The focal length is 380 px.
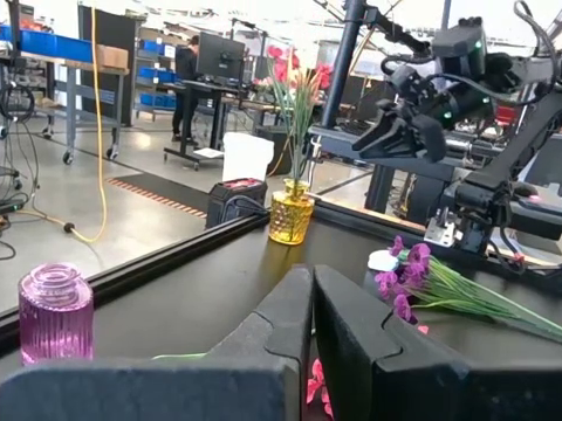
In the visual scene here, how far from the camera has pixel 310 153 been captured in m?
1.259

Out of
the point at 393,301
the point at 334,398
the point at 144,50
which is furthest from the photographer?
the point at 144,50

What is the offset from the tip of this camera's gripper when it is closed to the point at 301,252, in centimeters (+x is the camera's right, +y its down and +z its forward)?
(2.4, 4.8, 51.4)

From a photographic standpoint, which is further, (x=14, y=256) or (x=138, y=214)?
(x=138, y=214)

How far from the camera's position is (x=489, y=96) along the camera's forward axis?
21.51 inches

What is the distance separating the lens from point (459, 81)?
52.8 centimetres

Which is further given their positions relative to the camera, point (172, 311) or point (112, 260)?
point (112, 260)

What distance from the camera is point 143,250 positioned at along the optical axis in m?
2.314

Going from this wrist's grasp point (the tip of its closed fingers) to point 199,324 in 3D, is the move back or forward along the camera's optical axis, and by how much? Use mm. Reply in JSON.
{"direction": "forward", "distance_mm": 282}

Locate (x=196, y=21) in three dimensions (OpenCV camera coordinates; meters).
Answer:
(-1.175, -2.613, 5.229)

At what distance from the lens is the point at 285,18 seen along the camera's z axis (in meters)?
5.102

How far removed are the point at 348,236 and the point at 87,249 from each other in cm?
196.3

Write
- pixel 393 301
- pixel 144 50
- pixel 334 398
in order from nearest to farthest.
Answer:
1. pixel 334 398
2. pixel 393 301
3. pixel 144 50

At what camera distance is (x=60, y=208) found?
2.678m

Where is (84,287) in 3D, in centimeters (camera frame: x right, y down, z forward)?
(-15.4, 6.0, 29.5)

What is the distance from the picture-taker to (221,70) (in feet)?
13.361

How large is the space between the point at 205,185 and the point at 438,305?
3.454 meters

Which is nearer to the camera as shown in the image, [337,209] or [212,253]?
[212,253]

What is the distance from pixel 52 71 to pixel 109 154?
0.978m

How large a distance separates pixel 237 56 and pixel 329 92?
3.285m

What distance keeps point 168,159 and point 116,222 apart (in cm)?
200.6

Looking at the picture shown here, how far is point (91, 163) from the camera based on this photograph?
385.0 centimetres

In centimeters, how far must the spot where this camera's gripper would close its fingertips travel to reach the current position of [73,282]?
25.1

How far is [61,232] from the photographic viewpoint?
7.759 ft

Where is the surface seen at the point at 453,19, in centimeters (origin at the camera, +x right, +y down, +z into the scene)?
(46.4, -51.5, 101.9)

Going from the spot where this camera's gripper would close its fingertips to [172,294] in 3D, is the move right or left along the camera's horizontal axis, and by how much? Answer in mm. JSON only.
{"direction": "left", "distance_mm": 136}

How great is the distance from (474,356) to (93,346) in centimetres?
40.0
